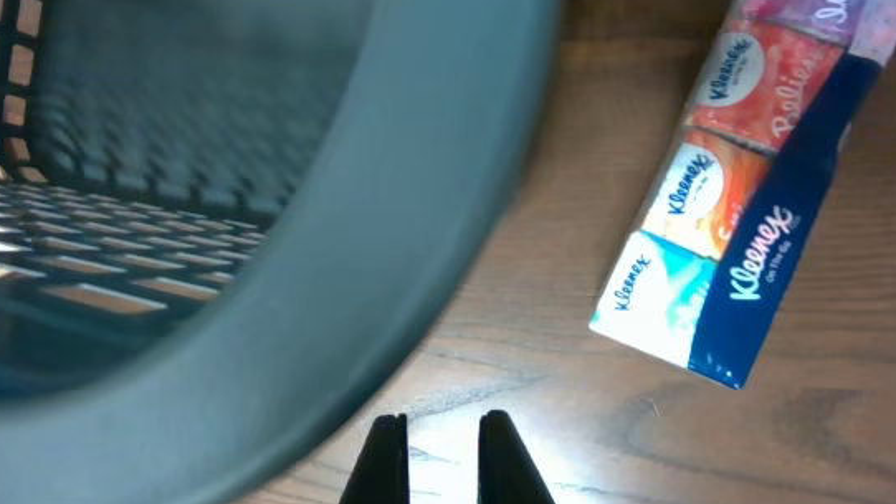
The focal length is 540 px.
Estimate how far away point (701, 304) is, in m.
0.245
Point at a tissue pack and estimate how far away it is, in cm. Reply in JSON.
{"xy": [753, 215], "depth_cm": 24.0}
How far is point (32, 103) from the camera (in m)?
0.378
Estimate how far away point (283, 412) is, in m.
0.055
